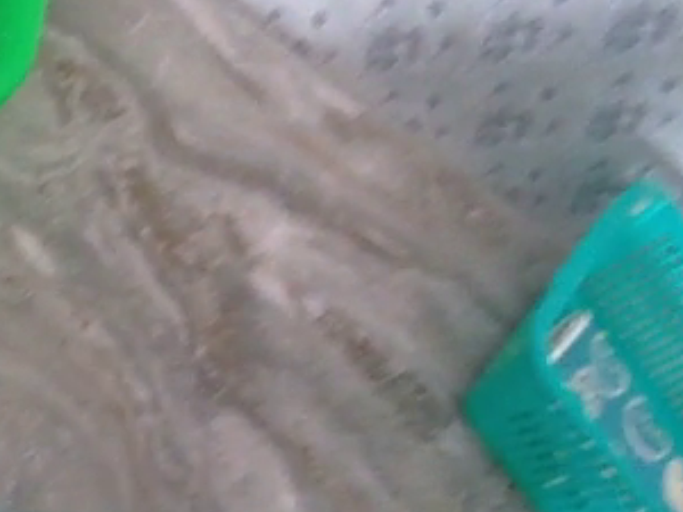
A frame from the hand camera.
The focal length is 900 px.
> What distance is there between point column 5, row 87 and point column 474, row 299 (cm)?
Approx. 40.5 centimeters
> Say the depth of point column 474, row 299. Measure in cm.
Approx. 69.2 centimeters
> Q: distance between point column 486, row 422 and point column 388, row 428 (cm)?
Approx. 7.5 centimeters
